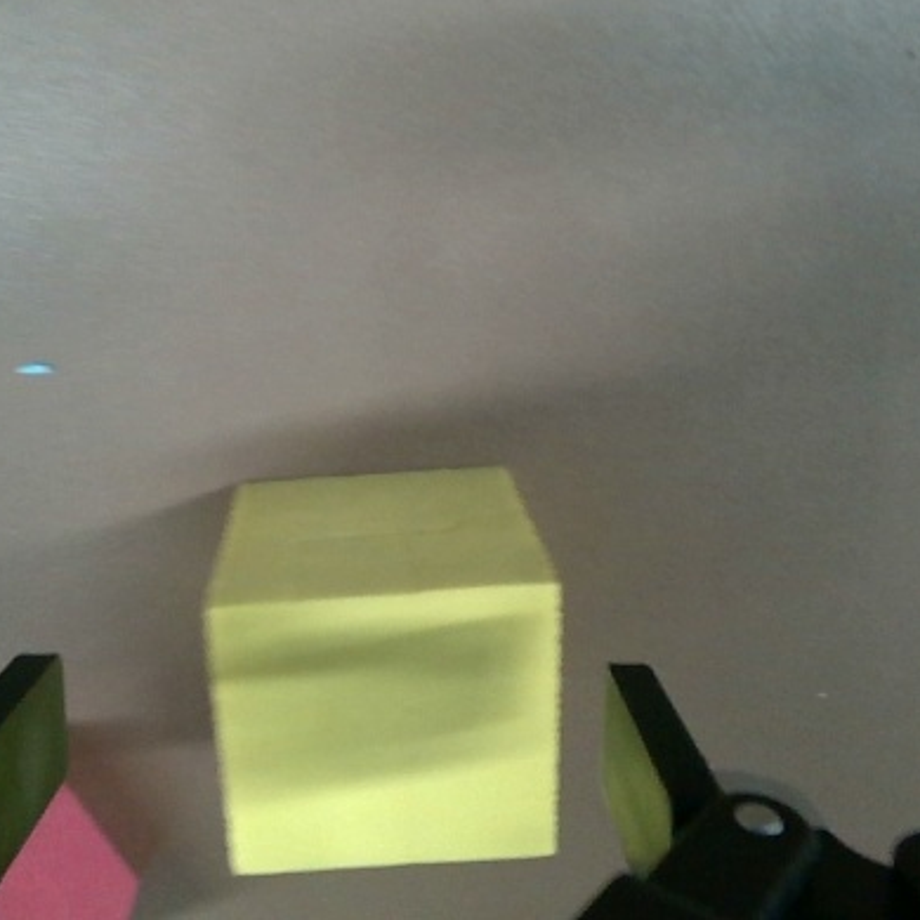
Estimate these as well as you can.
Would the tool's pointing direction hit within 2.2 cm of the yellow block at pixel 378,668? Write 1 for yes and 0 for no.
1
